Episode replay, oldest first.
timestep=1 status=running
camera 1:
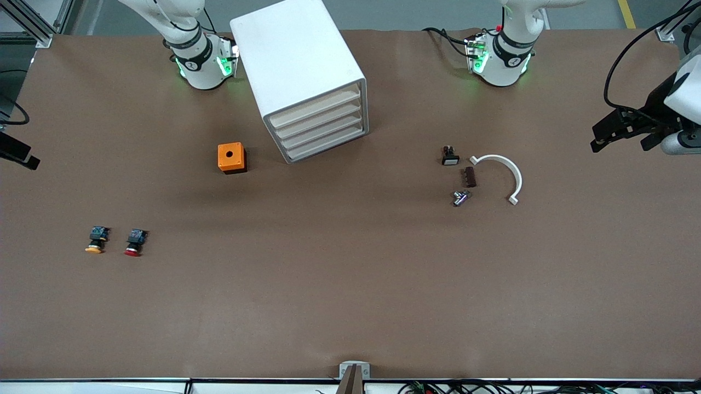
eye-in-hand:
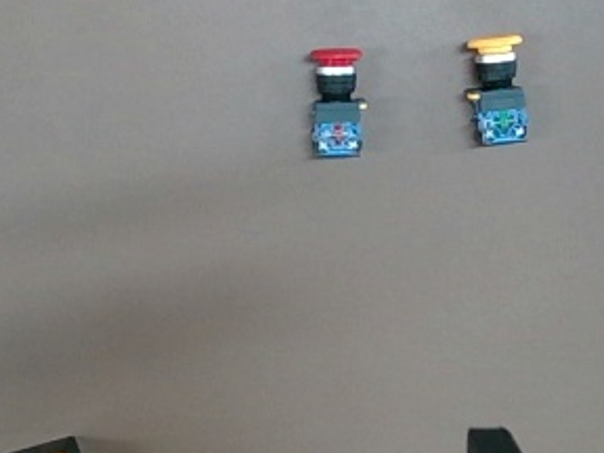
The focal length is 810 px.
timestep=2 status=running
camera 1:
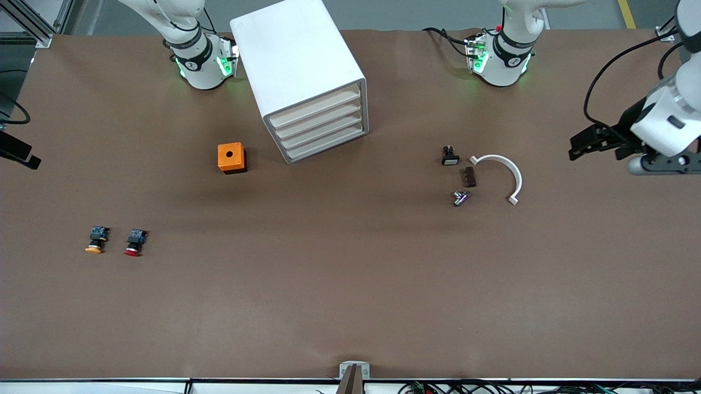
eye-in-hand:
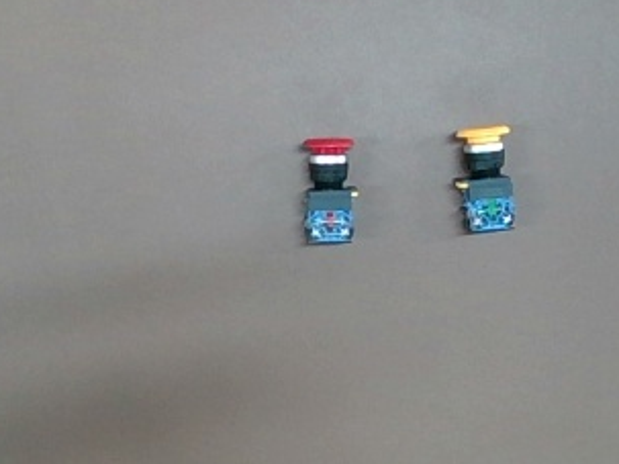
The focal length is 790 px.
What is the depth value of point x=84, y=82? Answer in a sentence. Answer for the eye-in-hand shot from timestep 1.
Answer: The picture puts point x=84, y=82 at a depth of 59.8 centimeters.
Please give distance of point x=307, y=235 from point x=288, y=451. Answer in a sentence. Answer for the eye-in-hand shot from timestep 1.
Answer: The distance of point x=307, y=235 from point x=288, y=451 is about 17.3 centimeters.
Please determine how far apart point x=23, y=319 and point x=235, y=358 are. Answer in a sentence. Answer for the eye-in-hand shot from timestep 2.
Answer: Measured in 3D, the distance from point x=23, y=319 to point x=235, y=358 is 17.0 centimeters.
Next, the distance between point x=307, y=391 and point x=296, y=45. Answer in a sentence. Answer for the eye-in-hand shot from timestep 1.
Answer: The real-world distance between point x=307, y=391 and point x=296, y=45 is approximately 26.7 centimeters.
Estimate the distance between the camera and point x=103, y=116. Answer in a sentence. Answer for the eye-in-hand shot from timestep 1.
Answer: Relative to the camera, point x=103, y=116 sits at a depth of 60.3 centimeters.
